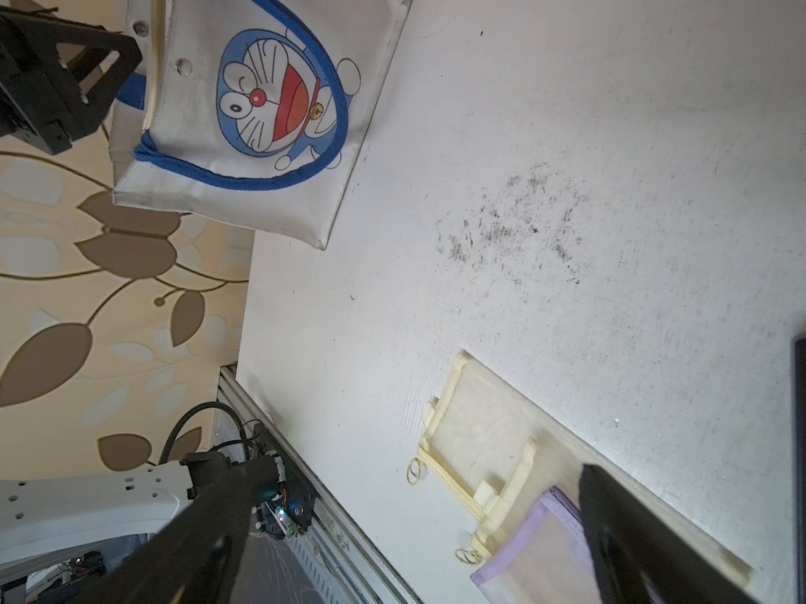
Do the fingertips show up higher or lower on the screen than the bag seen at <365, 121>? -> Lower.
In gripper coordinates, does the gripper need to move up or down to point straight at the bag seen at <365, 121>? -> Up.
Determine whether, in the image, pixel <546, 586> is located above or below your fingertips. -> Below.
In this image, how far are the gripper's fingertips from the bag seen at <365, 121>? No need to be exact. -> 44 cm.
